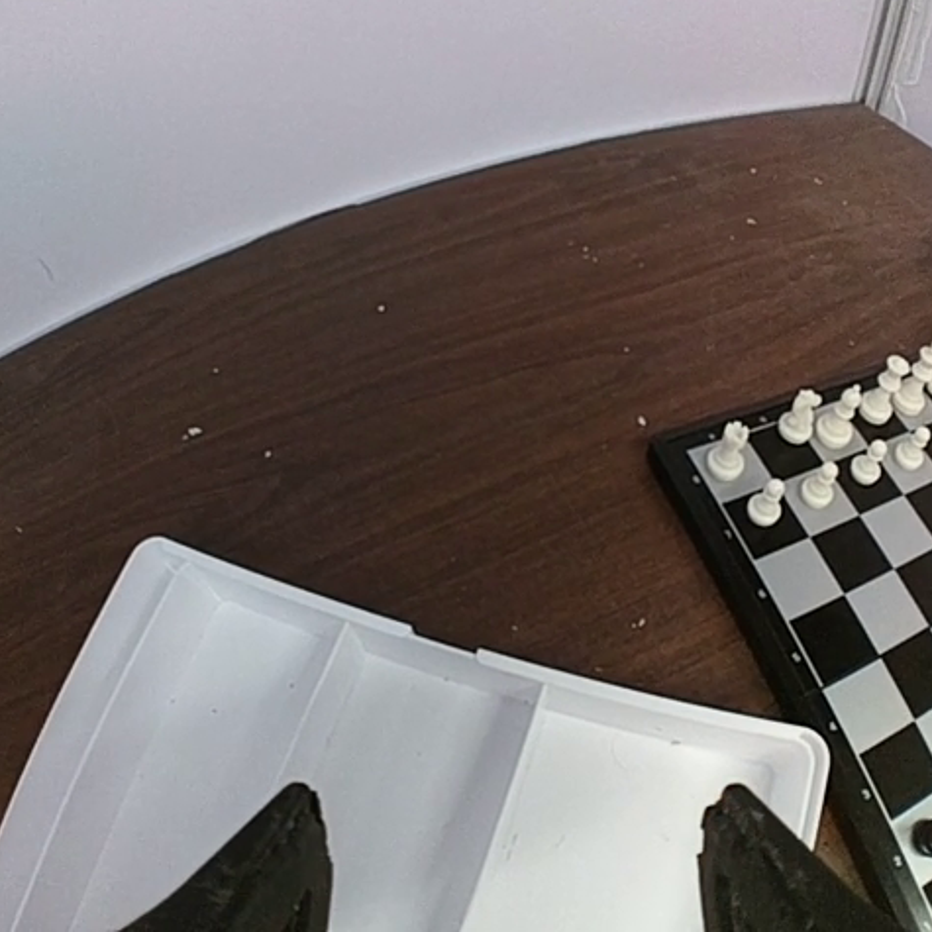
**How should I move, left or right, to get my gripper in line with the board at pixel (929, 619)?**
right

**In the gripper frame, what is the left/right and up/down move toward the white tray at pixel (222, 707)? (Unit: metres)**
left 0.126 m and down 0.110 m

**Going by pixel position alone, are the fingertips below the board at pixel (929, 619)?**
yes

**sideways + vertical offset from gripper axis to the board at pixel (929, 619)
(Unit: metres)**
right 0.188 m and down 0.074 m

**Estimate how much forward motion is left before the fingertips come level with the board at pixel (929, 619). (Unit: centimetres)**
14.3 cm

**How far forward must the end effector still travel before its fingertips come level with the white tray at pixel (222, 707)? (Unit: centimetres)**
13.1 cm

